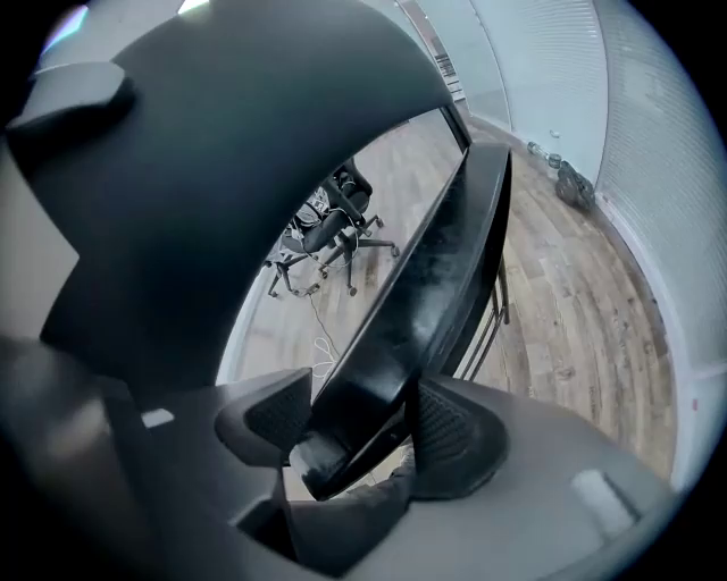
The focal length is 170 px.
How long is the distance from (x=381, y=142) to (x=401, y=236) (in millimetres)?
2740

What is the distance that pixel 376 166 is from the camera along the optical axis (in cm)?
213.0

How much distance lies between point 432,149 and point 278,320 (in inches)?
101.24

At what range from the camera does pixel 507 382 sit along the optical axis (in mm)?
532

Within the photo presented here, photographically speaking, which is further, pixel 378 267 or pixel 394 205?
pixel 394 205

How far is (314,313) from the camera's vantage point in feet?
4.466

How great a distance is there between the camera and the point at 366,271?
1251 mm

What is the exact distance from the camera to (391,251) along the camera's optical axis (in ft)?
3.761

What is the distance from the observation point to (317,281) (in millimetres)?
1526

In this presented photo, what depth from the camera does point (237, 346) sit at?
6.358 ft

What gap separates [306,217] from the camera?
0.898 metres

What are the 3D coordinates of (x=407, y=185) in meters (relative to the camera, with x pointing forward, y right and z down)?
(1.501, 0.452, -0.993)

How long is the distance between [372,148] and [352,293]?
3.075m

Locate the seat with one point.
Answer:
(441,279)

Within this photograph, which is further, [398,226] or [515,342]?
[398,226]

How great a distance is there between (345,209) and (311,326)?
35.67 inches

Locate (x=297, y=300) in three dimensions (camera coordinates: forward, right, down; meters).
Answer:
(1.594, -0.614, 0.124)

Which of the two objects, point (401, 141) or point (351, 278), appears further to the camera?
point (401, 141)
